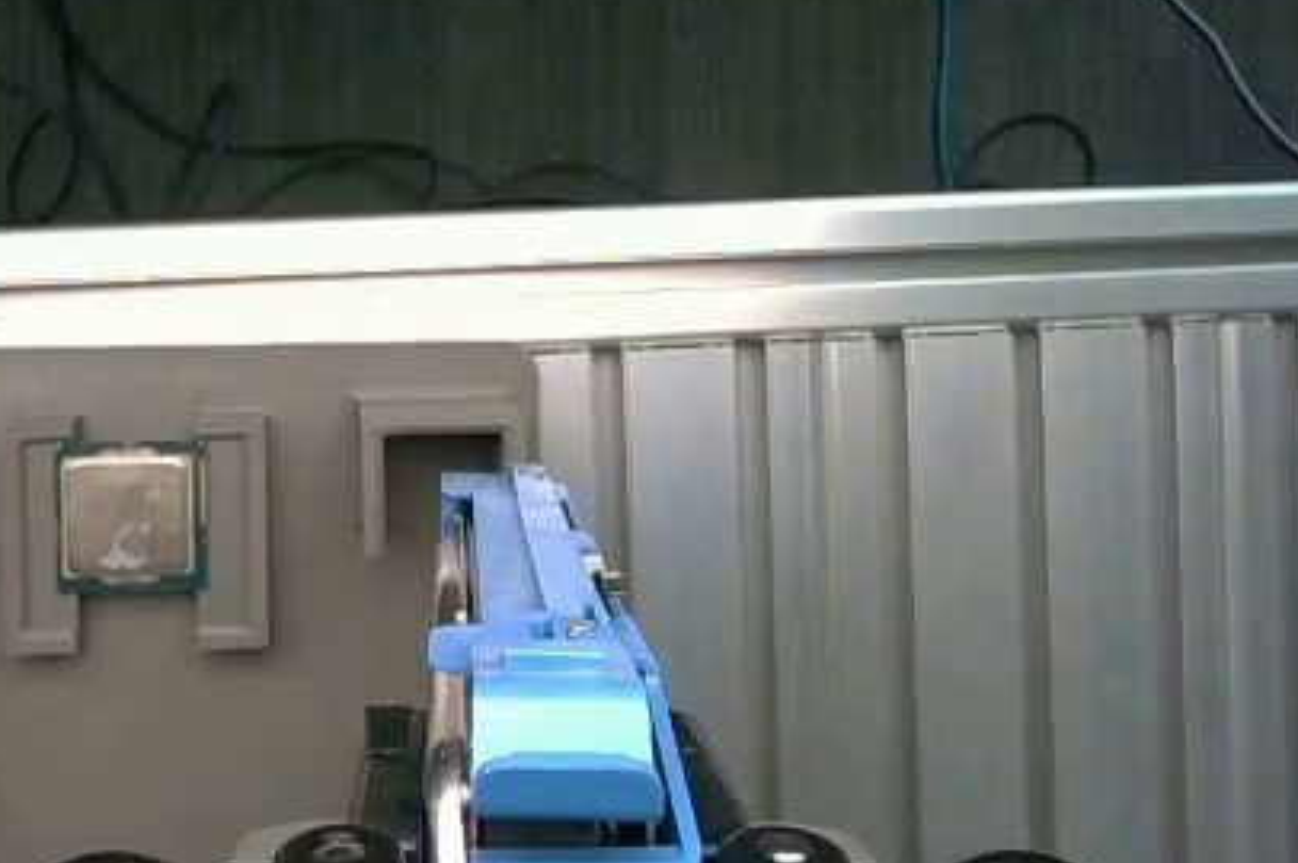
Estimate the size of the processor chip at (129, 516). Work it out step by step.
Actual size ≈ 3.6 cm
Edge pixels: (129, 445), (129, 589)
Size in the image = 589 - 445 = 144 px
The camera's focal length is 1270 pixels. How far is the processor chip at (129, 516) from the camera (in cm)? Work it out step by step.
Depth = focal length · actual size / size in the image = 1270 · 3.6 / 144 = 31.8 cm
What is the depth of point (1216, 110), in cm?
123.5
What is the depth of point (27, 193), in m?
1.143
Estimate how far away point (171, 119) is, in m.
1.154
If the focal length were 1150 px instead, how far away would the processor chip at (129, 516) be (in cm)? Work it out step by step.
Depth = focal length · actual size / size in the image = 1150 · 3.6 / 144 = 28.8 cm
